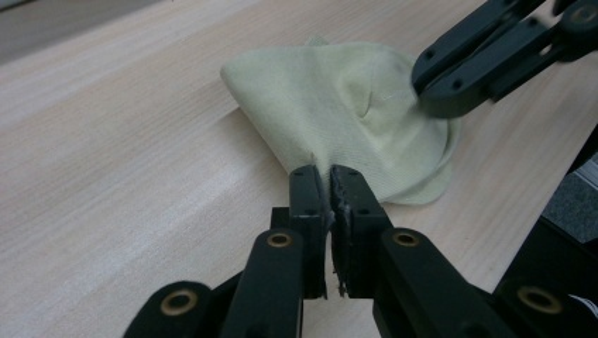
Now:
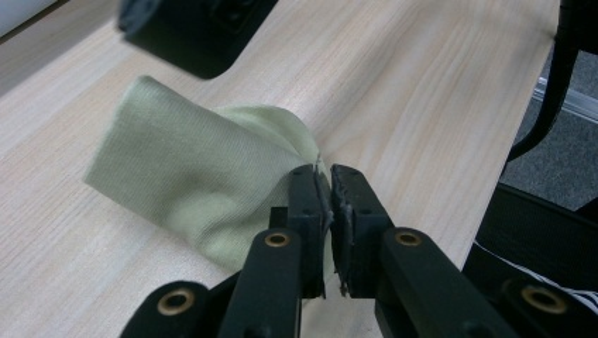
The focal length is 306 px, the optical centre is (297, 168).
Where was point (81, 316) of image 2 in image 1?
[246, 173]
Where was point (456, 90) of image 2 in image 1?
[545, 90]
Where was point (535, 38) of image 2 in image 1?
out of view
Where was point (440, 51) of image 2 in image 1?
hidden
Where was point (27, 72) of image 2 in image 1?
out of view
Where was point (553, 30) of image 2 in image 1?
out of view
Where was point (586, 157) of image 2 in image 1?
[579, 215]
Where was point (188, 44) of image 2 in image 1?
out of view
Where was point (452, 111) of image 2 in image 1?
[540, 104]
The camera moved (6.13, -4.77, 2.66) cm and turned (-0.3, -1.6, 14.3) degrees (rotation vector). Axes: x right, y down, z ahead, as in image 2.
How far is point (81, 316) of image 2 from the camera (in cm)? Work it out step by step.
Same point in image 1: (246, 173)
Lens distortion: small
Corrected for the turn = (246, 173) rotated by (0.3, 1.6, -14.3) degrees = (257, 183)
Shift in x = 257 - 81 = 176 px
Pixels from centre = 257 - 297 = -40 px
Depth = (focal length * move right - pixels from centre * move ahead) / shift = (306 * 6.13 - (-40) * 2.66) / 176 = (1875.78 - (-106.4)) / 176 = 1982.18 / 176 = 11.3 cm
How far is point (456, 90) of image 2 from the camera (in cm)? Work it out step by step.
Same point in image 1: (545, 90)
Lens distortion: small
Corrected for the turn = (545, 90) rotated by (0.3, 1.6, -14.3) degrees = (532, 25)
Shift in x = 532 - 456 = 76 px
Pixels from centre = 532 - 297 = 235 px
Depth = (focal length * move right - pixels from centre * move ahead) / shift = (306 * 6.13 - 235 * 2.66) / 76 = (1875.78 - 625.1) / 76 = 1250.68 / 76 = 16.5 cm
